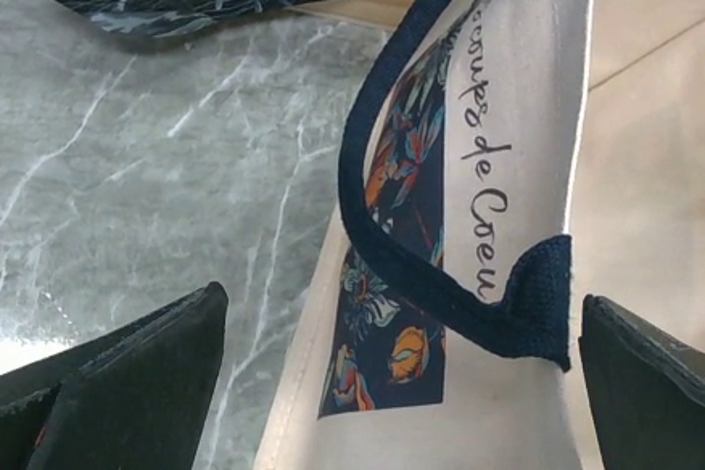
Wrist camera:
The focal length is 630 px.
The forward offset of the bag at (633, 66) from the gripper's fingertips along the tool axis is 10.8 in.
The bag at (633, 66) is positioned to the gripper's right.
